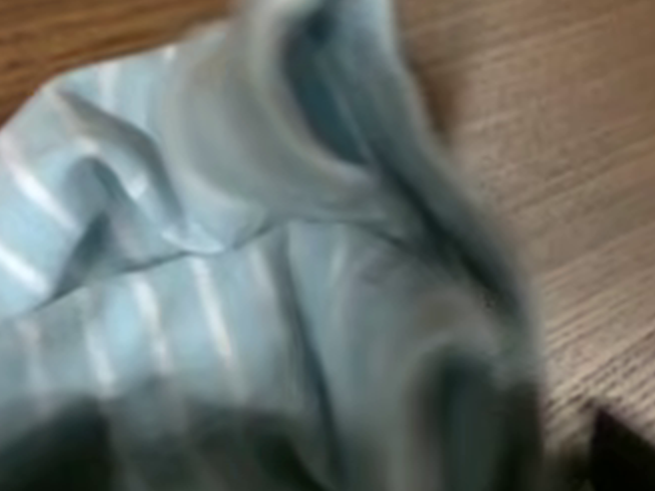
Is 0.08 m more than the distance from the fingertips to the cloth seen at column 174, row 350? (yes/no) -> Yes.
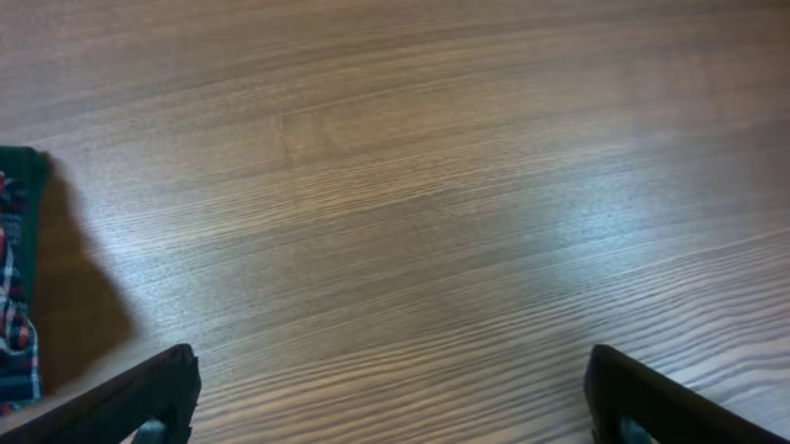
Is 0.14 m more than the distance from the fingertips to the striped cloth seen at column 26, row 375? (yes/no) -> No.
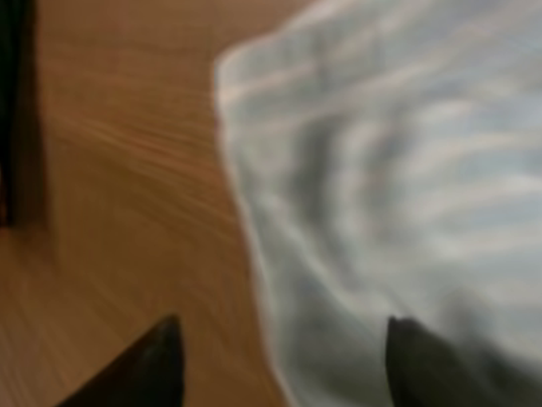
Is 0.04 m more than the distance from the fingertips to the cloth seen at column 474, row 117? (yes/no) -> No.
